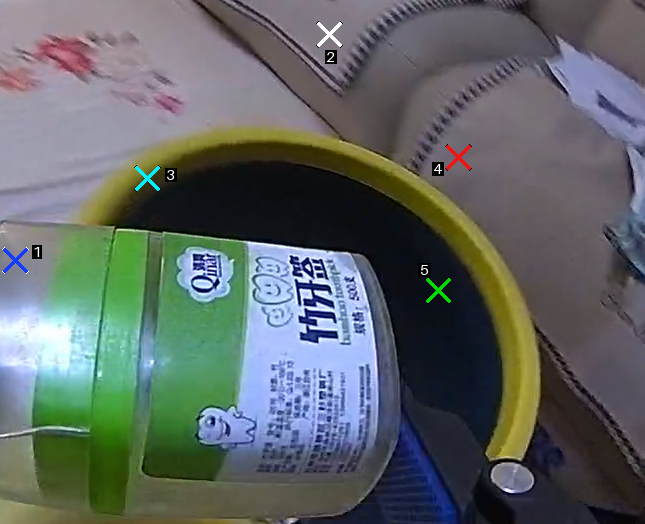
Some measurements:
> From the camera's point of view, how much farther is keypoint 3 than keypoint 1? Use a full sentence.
Along the optical axis, keypoint 3 lies beyond keypoint 1 by 20 centimetres.
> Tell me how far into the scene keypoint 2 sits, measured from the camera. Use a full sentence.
The depth at keypoint 2 is 103 centimetres.
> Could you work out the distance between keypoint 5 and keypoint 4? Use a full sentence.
The distance from keypoint 5 to keypoint 4 is 59 centimetres.
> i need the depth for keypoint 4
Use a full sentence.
The depth of keypoint 4 is 90 centimetres.
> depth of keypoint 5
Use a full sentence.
The depth at keypoint 5 is 36 centimetres.
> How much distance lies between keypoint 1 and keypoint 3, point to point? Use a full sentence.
The distance from keypoint 1 to keypoint 3 is 21 centimetres.
